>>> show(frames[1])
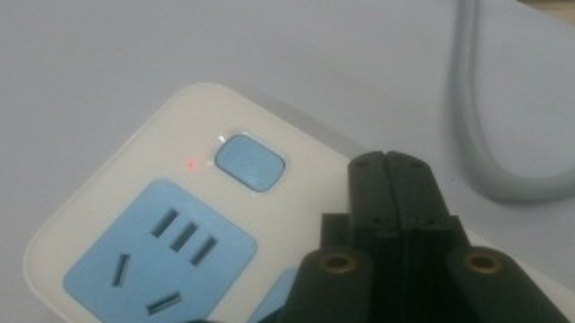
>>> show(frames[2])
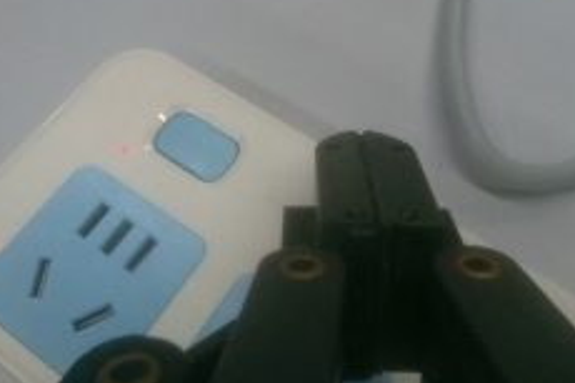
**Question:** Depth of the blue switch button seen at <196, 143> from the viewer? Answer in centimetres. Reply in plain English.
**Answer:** Estimated at 11.9 centimetres.

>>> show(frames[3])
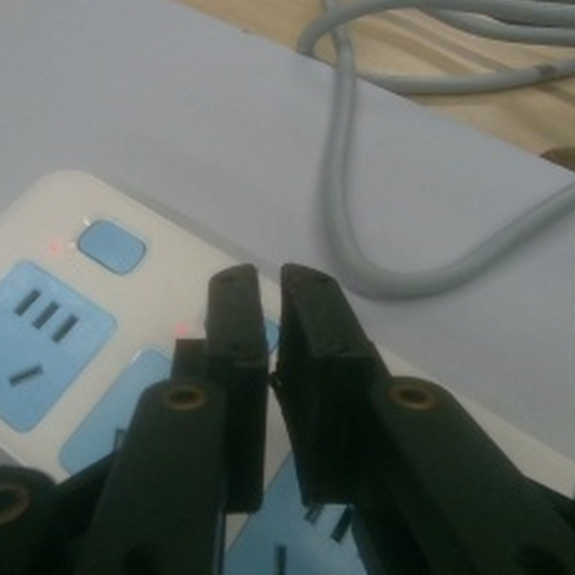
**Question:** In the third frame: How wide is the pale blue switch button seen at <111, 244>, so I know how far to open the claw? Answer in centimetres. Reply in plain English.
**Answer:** Around 1.1 centimetres, I'd say.

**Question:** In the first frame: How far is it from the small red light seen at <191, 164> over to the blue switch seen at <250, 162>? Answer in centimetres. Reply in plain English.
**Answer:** 1.6 centimetres or so.

